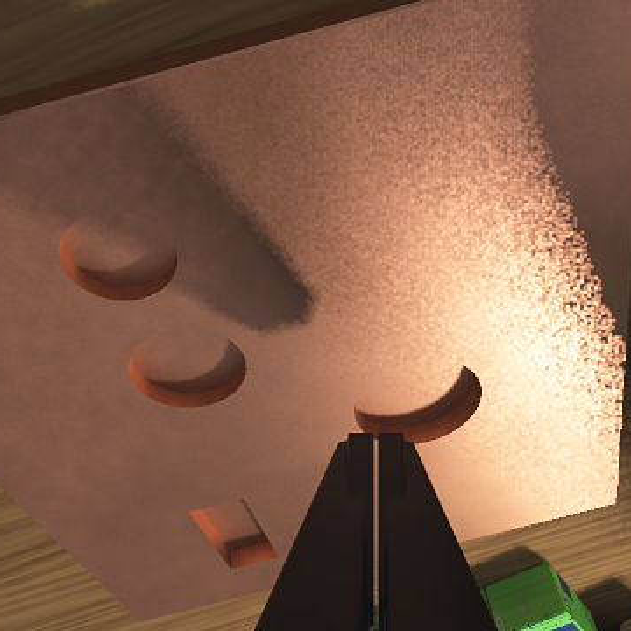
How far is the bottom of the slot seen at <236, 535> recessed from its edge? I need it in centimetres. approximately 0.6 centimetres
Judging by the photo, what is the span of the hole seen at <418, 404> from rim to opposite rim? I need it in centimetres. approximately 3.3 centimetres
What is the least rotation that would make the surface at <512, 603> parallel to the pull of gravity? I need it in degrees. approximately 0°
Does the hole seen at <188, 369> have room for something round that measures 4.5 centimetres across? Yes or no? no
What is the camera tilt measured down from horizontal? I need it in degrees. approximately 48°
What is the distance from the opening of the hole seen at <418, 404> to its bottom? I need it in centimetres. approximately 0.6 centimetres
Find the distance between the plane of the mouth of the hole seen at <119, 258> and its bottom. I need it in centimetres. approximately 0.5 centimetres
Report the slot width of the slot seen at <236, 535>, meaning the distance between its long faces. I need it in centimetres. approximately 1.6 centimetres
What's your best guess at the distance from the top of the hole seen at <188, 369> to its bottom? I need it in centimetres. approximately 0.5 centimetres
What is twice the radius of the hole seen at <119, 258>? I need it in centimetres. approximately 2.2 centimetres
